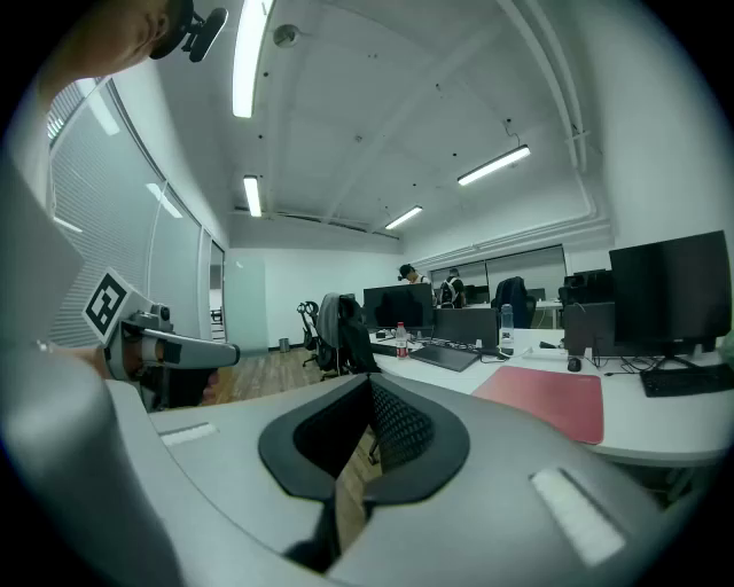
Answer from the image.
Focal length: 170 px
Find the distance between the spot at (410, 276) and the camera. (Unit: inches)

It's roughly 96.1 in from the lens.

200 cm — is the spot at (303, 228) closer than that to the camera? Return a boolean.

false

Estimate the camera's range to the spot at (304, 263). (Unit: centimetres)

It's roughly 414.3 cm from the lens.

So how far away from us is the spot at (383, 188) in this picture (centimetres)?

It's 343.8 cm away.

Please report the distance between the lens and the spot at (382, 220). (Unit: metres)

Close to 4.735 m.

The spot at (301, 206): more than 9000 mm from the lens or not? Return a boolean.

false

